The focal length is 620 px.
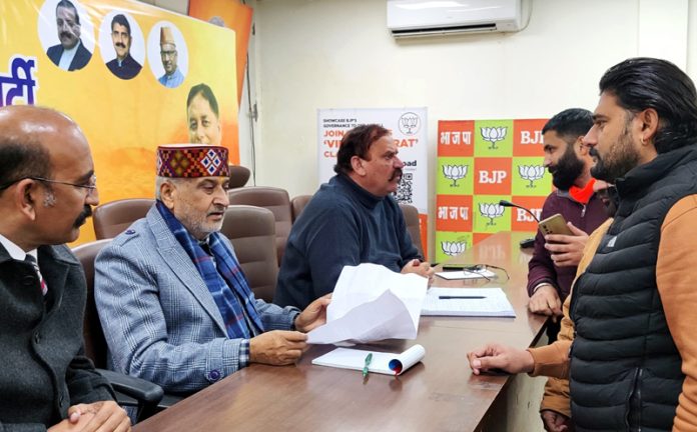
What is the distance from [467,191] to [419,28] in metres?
1.62

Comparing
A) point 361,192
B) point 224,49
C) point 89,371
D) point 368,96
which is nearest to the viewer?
point 89,371

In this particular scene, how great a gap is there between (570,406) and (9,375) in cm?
127

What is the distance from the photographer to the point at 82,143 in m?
1.28

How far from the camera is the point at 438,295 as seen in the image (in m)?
2.21

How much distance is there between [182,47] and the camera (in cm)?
454

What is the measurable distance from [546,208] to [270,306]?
46.9 inches

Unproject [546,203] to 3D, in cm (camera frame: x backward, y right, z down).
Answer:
(-253, 81, -5)

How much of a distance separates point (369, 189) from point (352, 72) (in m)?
3.89

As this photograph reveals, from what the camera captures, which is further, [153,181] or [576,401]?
[153,181]

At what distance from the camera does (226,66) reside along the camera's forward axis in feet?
16.7

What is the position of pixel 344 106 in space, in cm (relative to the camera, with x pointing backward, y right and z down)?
(-636, -4, -113)

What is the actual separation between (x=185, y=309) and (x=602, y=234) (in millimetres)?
1129

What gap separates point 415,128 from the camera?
227 inches

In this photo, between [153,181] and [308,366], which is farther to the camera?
[153,181]

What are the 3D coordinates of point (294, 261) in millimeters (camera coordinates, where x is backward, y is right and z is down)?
(-2377, -206, 175)

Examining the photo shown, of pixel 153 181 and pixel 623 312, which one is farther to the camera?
pixel 153 181

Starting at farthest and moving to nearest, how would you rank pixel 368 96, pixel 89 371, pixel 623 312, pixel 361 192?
1. pixel 368 96
2. pixel 361 192
3. pixel 89 371
4. pixel 623 312

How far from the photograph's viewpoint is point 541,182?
5.45 metres

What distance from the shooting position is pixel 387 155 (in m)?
2.65

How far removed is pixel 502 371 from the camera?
1462 millimetres

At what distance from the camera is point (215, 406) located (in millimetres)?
1280

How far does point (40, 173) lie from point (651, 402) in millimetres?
1262
